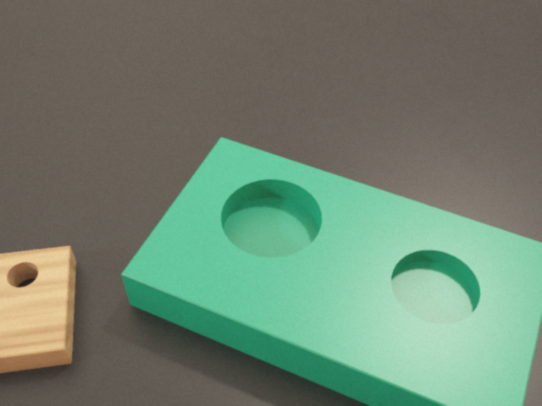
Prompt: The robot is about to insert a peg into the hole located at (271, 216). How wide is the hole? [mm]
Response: 39 millimetres

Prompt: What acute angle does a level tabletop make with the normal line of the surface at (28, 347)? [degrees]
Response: 90 degrees

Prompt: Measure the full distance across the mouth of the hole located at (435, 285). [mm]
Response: 31 millimetres

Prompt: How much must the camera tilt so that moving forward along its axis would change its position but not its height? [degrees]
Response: 50 degrees

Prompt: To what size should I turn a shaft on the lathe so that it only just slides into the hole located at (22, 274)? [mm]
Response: 12 millimetres

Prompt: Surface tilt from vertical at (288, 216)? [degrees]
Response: 90 degrees

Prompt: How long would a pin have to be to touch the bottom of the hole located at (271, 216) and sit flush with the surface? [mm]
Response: 11 millimetres

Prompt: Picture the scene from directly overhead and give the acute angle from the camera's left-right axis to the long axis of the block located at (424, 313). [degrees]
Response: 24 degrees

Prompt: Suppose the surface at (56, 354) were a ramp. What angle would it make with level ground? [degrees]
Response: 89 degrees

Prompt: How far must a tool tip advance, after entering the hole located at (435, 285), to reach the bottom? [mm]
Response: 7 millimetres

